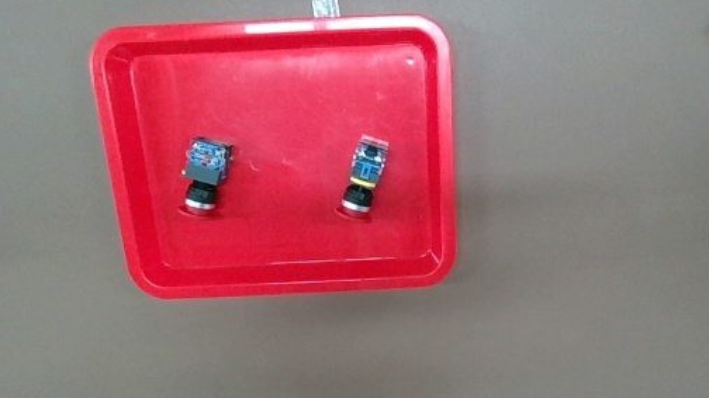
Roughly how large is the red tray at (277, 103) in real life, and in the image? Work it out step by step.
True size ≈ 33.3 cm
Opposite edges: (107, 165), (454, 148)
Size in pixels = √((454 - 107)² + (165 - 148)²) = 347 px
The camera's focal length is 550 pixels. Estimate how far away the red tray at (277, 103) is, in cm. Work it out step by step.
Depth = focal length · true size / size in pixels = 550 · 33.3 / 347 = 52.8 cm
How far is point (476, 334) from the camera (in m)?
0.606
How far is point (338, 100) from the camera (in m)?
0.535
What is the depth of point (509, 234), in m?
0.577
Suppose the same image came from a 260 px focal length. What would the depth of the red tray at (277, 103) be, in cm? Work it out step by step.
Depth = focal length · true size / size in pixels = 260 · 33.3 / 347 = 25.0 cm
